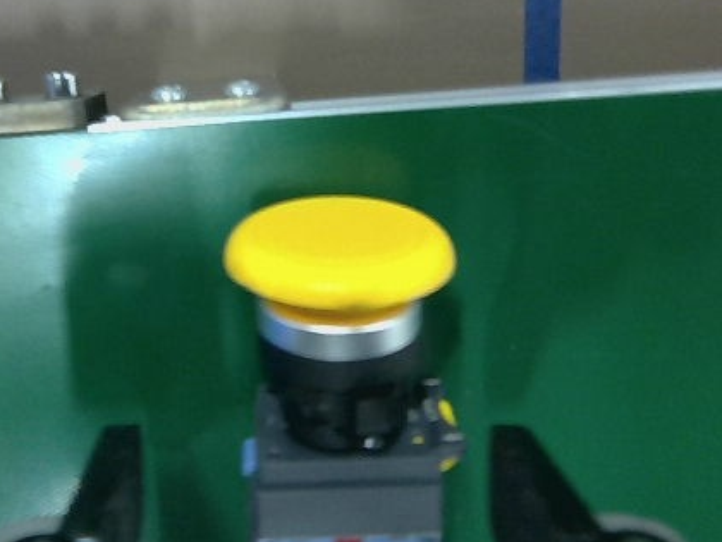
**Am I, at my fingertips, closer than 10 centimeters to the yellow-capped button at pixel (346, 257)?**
yes

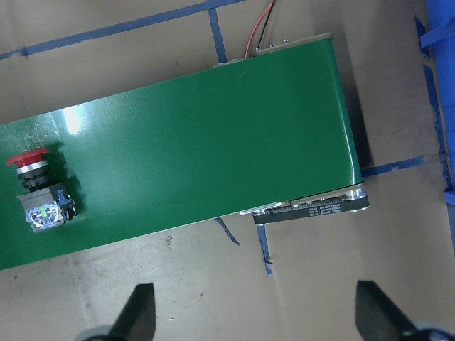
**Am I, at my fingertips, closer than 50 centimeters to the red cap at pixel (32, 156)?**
yes

